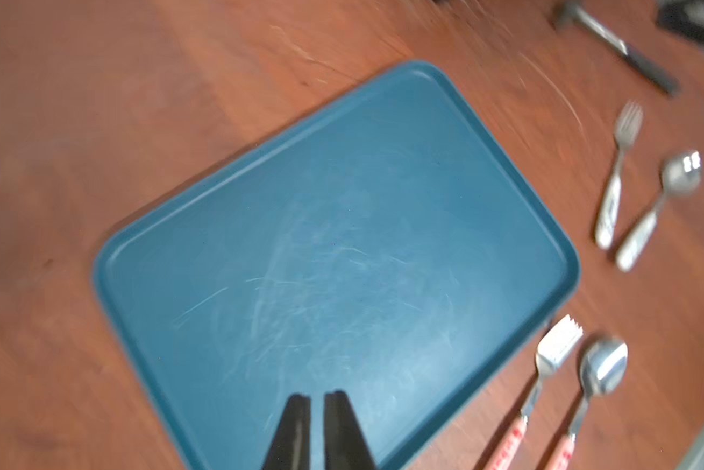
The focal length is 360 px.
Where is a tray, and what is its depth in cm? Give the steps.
Pixel: (369, 259)
Opposite edges: (158, 412), (531, 188)
Apparent size = sqrt((531 - 158)**2 + (412 - 188)**2) = 435 px
Actual size ~ 40.3 cm
Depth = focal length * actual size / apparent size = 360 * 40.3 / 435 = 33.4 cm
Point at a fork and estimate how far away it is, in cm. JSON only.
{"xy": [631, 118], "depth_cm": 45.7}
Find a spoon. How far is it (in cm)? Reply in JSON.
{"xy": [681, 169], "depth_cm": 44.1}
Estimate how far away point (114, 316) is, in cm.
28.5
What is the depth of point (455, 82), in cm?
42.3
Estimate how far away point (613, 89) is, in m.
0.467
